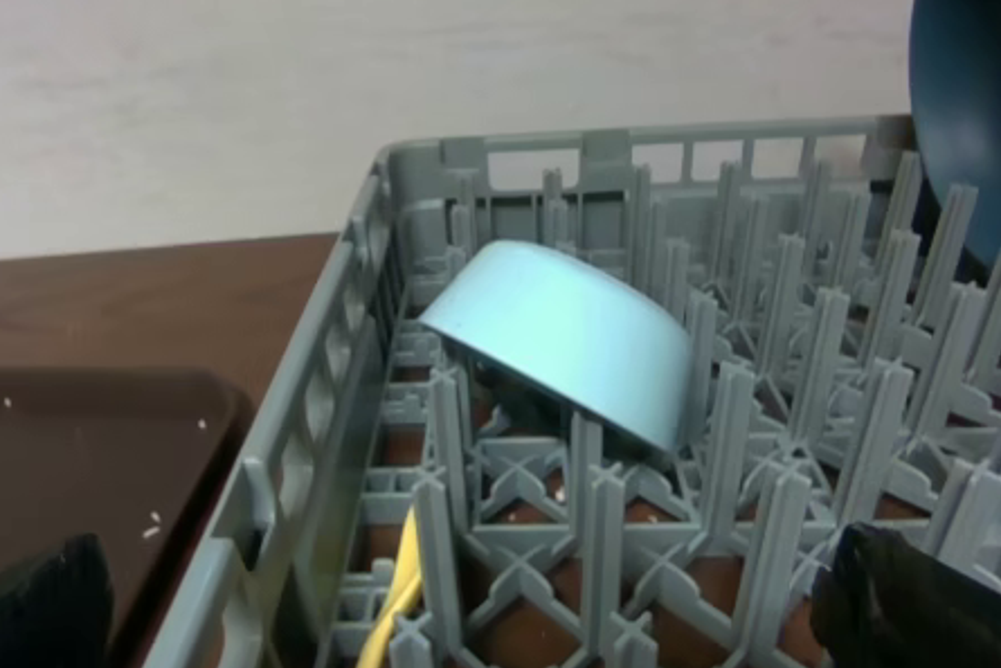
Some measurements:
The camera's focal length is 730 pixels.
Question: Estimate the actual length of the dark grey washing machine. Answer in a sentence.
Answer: I don't see the dark grey washing machine anywhere in the frame.

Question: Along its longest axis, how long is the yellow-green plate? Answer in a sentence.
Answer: This image doesn't seem to have a yellow-green plate in it.

